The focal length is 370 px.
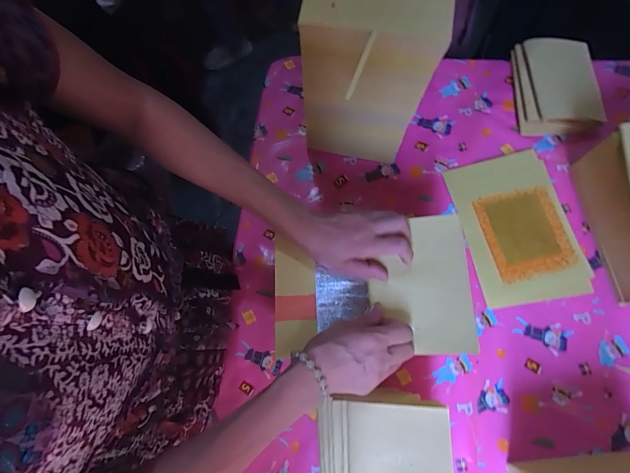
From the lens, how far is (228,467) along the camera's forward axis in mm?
333

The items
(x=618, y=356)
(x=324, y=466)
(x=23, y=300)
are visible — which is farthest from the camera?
(x=618, y=356)

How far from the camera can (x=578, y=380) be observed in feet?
1.745

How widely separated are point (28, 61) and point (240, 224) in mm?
413

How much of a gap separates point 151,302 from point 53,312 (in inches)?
3.28

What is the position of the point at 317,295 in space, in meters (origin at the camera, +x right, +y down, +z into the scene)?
(0.003, 0.072, 0.457)

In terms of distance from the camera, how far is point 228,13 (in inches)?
65.99

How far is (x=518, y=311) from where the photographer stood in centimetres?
56.7

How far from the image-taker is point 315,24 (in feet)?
1.289

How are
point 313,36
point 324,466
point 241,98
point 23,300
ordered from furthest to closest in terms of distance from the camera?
point 241,98, point 324,466, point 313,36, point 23,300

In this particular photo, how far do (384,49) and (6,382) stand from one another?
0.436 meters

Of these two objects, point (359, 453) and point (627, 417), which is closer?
point (359, 453)

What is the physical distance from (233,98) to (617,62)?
137.2 centimetres

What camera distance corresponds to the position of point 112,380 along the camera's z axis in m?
0.262

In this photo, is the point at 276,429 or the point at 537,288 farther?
the point at 537,288

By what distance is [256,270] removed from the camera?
24.60 inches

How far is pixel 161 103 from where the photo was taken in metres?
0.378

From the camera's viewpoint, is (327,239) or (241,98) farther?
(241,98)

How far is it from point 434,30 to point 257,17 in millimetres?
1607

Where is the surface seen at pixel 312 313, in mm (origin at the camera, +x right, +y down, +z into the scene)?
(-3, 95, 451)

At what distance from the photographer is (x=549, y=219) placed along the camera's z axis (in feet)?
1.956

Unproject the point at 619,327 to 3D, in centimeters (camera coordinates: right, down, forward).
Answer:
(45.1, 13.4, 54.7)

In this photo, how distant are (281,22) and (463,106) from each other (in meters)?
1.338
